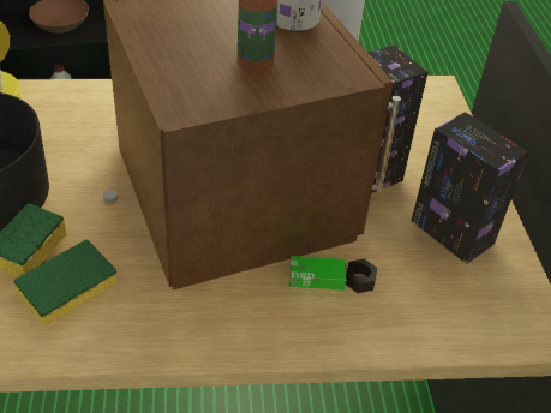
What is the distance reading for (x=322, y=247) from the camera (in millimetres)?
1036

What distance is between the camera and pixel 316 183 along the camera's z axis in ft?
3.07

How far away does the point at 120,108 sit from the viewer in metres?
1.04

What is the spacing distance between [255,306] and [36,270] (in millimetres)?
286

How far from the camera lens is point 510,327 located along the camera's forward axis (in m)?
0.97

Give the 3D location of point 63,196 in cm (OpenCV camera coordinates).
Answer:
(-31.5, -1.5, 108.3)

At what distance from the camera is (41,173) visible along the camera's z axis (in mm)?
1038

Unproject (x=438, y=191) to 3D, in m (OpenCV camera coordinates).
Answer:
(0.220, -0.021, 1.014)

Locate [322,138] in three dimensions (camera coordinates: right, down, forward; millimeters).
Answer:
(56, -81, 885)

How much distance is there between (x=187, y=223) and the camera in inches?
35.37

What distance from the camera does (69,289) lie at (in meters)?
0.93

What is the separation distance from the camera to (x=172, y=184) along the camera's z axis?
2.764 feet

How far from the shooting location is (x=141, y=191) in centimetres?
103.3
